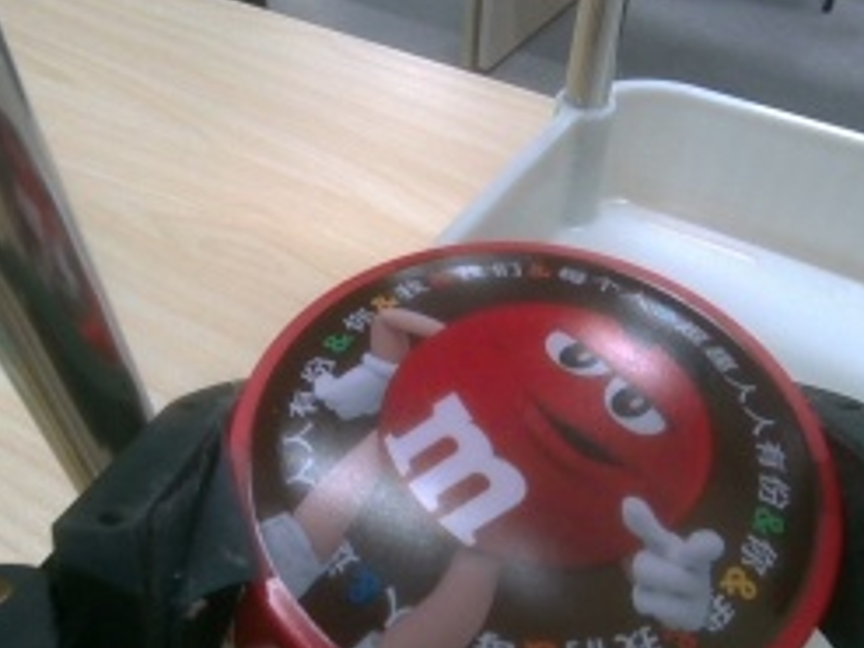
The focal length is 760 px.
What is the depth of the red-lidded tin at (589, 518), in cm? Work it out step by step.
Real size ≈ 6.0 cm
Endpoints: (257, 518), (837, 518)
Size in the image = 837 − 257 = 580 px
Distance = focal length × real size / size in the image = 760 × 6.0 / 580 = 7.9 cm
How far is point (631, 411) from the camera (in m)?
0.084
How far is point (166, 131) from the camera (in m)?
0.332
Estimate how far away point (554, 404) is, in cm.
8.3
